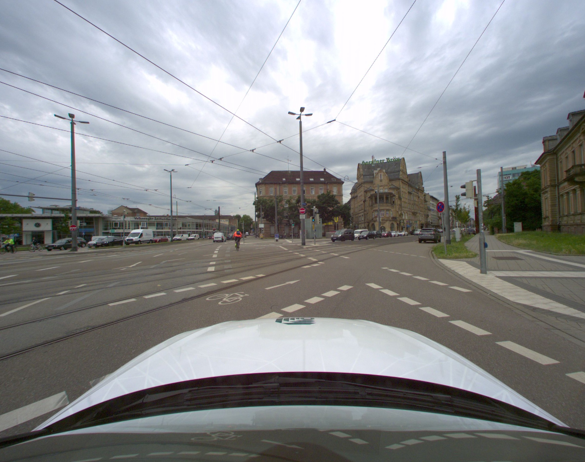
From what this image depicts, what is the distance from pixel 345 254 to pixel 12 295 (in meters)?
13.2

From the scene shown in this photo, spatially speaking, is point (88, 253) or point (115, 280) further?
point (88, 253)

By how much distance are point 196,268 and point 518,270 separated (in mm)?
11531

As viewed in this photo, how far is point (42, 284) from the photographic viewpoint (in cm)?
733

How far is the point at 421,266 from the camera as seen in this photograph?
31.7 ft

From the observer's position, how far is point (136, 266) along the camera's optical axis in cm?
1119

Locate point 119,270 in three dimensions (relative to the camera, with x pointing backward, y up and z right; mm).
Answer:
(-9881, -1612, -7148)

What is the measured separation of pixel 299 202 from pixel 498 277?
179 ft

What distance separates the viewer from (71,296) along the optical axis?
5.61m

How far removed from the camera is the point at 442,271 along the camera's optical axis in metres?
8.38

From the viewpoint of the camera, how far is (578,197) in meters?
24.7

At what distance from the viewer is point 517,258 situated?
10.3 meters

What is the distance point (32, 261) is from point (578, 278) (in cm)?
2683

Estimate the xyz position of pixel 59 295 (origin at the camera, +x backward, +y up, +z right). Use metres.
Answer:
(-5.85, -1.55, -5.71)

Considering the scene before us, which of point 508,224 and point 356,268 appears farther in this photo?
point 508,224

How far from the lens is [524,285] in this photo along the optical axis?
6.10 meters

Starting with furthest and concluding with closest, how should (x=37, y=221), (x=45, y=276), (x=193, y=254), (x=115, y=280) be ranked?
(x=37, y=221) > (x=193, y=254) > (x=45, y=276) > (x=115, y=280)

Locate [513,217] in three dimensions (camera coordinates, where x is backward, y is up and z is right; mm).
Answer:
(-45066, 2501, 41797)

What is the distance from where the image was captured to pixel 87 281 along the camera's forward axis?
7575 millimetres

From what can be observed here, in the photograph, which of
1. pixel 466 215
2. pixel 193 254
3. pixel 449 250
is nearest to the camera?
pixel 449 250

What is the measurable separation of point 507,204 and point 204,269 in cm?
5897

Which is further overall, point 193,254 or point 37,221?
point 37,221

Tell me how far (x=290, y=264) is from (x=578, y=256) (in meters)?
11.8
